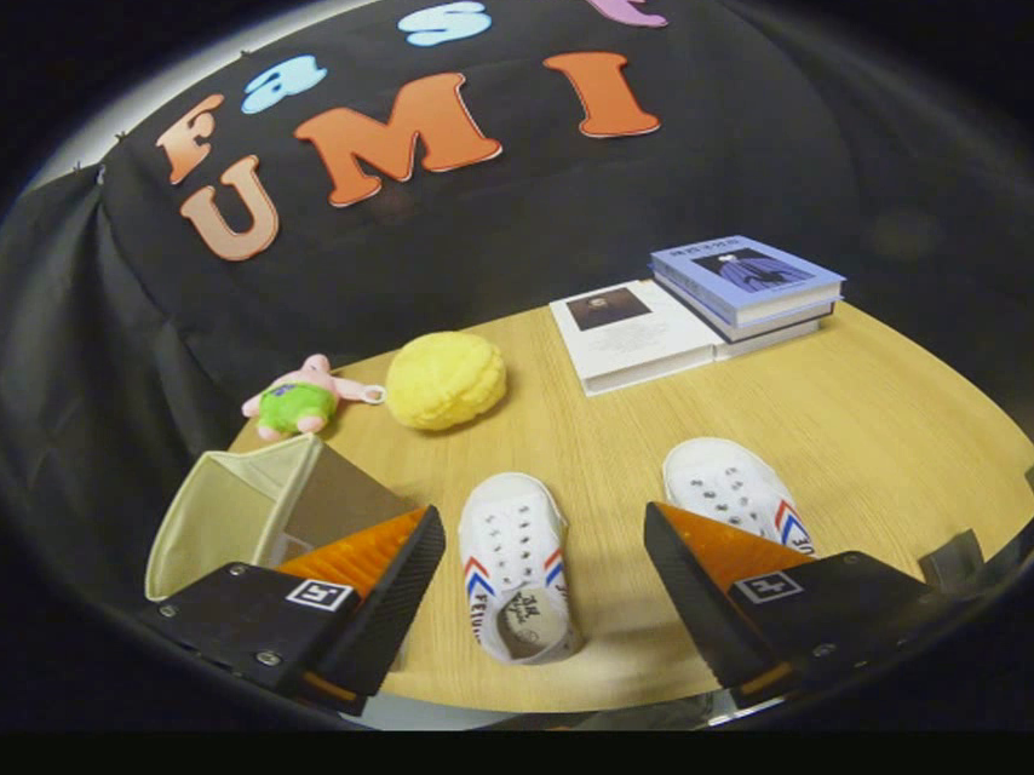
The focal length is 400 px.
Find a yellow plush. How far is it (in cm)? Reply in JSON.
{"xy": [447, 383], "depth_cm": 42.2}
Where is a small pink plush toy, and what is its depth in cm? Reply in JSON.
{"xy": [296, 405], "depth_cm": 50.7}
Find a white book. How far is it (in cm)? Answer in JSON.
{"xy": [635, 338], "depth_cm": 48.7}
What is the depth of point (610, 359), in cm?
46.6
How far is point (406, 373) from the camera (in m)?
0.432
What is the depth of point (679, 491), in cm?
26.3
